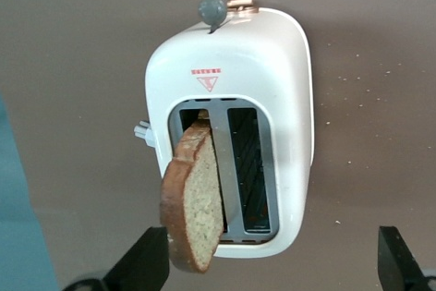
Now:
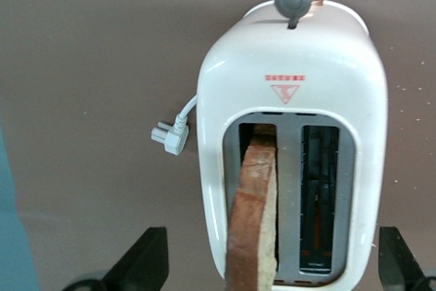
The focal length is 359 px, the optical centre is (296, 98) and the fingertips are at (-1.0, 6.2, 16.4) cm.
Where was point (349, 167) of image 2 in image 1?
[268, 140]
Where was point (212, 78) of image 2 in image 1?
[153, 75]
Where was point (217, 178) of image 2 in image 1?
[167, 155]
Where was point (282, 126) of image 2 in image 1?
[212, 109]
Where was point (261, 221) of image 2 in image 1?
[187, 179]
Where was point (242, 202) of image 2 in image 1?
[173, 166]
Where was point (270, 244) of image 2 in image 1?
[209, 205]
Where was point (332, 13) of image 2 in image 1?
[261, 18]
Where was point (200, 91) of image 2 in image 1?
[146, 86]
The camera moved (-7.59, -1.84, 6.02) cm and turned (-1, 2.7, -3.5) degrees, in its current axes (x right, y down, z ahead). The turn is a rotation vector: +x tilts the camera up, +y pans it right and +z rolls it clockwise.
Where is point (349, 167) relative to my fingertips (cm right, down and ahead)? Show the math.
In image 1: (268, 140)
Lens distortion: small
With the camera's turn undone = (268, 140) rotated by (1, -2.7, 3.5) degrees = (249, 132)
Parallax in x = 249 - 349 = -100 px
Pixels from centre = 249 - 296 = -47 px
Depth = (focal length * move right - pixels from centre * move ahead) / parallax = (359 * (-7.59) - (-47) * 6.02) / (-100) = (-2724.81 - (-282.94)) / (-100) = -2441.87 / (-100) = 24.4 cm
Right of the camera = (x - centre x) * depth / focal length = (349 - 296) * 24.4 / 359 = 3.6 cm
Down from the camera = (y - centre y) * depth / focal length = (167 - 98) * 24.4 / 359 = 4.7 cm
Offset = (right, down, depth) - fingertips = (3.6, 4.7, 24.4) - (-1.0, 6.2, 16.4) = (4.6, -1.5, 8.0) cm
Between the fingers? no
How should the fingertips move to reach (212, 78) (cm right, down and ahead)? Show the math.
In image 1: (153, 75)
Lens distortion: small
With the camera's turn undone = (153, 75) rotated by (1, -2.7, 3.5) degrees = (135, 59)
Parallax in x = 135 - 212 = -77 px
Pixels from centre = 135 - 296 = -161 px
Depth = (focal length * move right - pixels from centre * move ahead) / parallax = (359 * (-7.59) - (-161) * 6.02) / (-77) = (-2724.81 - (-969.22)) / (-77) = -1755.59 / (-77) = 22.8 cm
Right of the camera = (x - centre x) * depth / focal length = (212 - 296) * 22.8 / 359 = -5.3 cm
Down from the camera = (y - centre y) * depth / focal length = (78 - 98) * 22.8 / 359 = -1.3 cm
Offset = (right, down, depth) - fingertips = (-5.3, -1.3, 22.8) - (-1.0, 6.2, 16.4) = (-4.3, -7.5, 6.4) cm
Between the fingers? no
